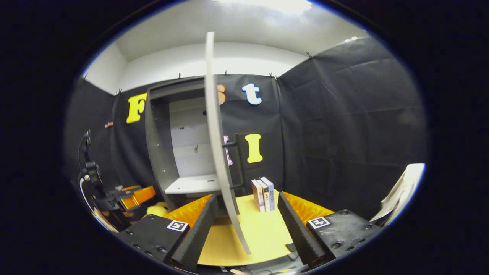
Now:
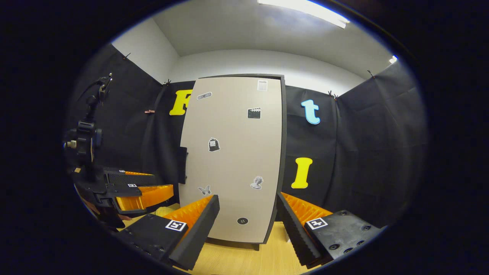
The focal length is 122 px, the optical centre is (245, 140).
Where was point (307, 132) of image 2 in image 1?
[251, 112]
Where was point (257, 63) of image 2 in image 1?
[198, 56]
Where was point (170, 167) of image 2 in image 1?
[141, 171]
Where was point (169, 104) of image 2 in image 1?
[124, 113]
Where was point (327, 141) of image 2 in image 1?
[273, 117]
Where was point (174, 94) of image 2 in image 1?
[127, 102]
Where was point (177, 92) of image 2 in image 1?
[129, 100]
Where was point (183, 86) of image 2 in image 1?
[134, 93]
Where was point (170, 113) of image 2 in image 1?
[127, 121]
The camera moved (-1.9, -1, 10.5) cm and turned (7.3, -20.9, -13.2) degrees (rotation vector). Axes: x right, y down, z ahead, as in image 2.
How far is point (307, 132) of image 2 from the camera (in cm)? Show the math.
Match in image 1: (251, 112)
Lens distortion: too large to triangulate
Depth ≈ 98.8 cm
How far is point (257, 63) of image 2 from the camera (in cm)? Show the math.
Match in image 1: (198, 56)
Lens distortion: too large to triangulate
Depth ≈ 123.5 cm
